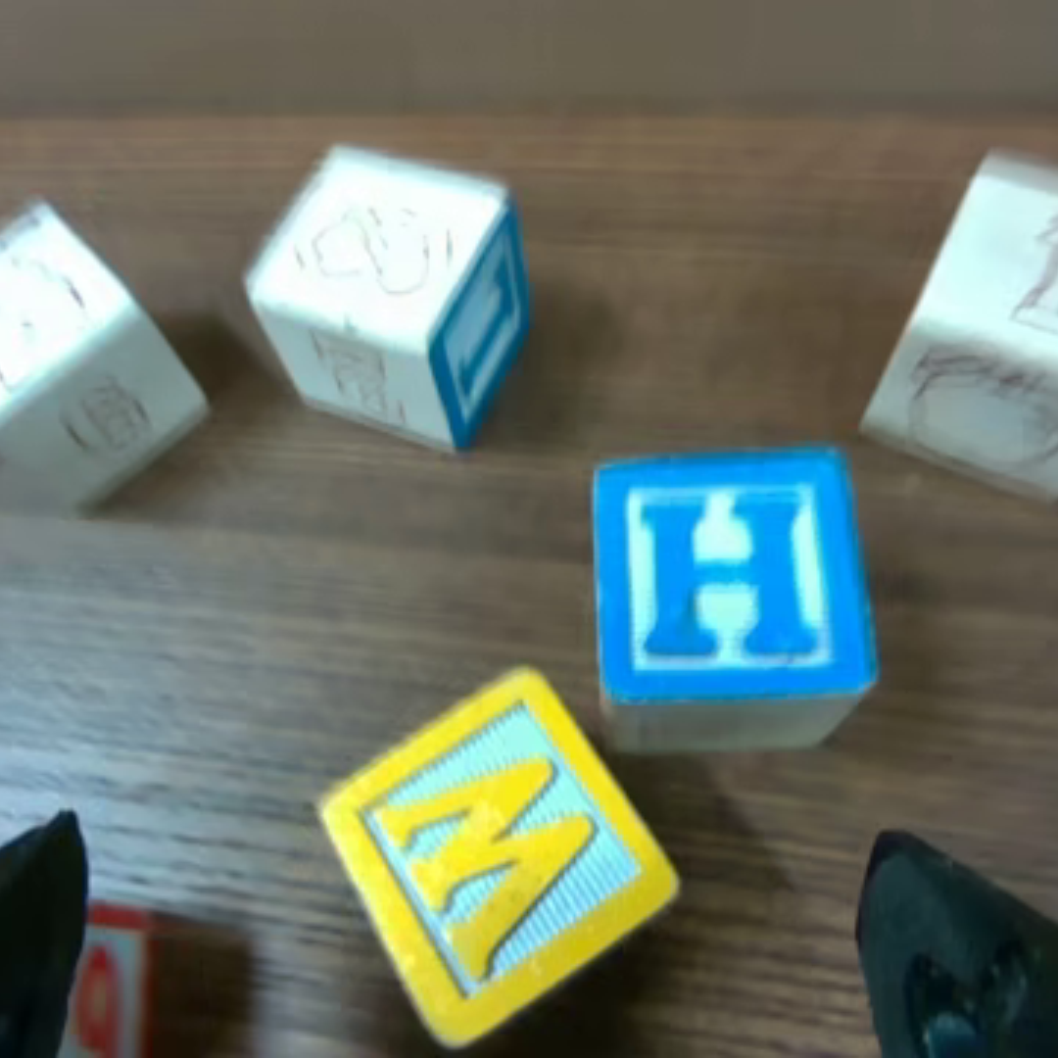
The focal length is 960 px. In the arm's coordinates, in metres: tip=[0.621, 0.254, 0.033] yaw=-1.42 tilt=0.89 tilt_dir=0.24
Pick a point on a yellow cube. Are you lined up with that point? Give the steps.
Yellow cube: pixel (512, 871)
Going straight down, the gripper lands at: (485, 891)
Offset right in the image ≈ 0.002 m
Offset up in the image ≈ 0.002 m
Image right, in the arm's axes = (cos(yaw), sin(yaw)) = (cos(-1.42), sin(-1.42)) = (0.150, -0.989)
Image up, in the arm's axes = (-sin(yaw), cos(yaw)) = (0.989, 0.150)
Move = offset right × image right + offset up × image up = 0.002 × (0.150, -0.989) + 0.002 × (0.989, 0.150) = (0.002, -0.002) m
New position = tip + move = (0.621, 0.254) + (0.002, -0.002) = (0.623, 0.252) m
Distance to move = √(0.002² + (-0.002)²) = 0.003 m
Lined up (within 0.02 m)? 0.003 < 0.02, so yes
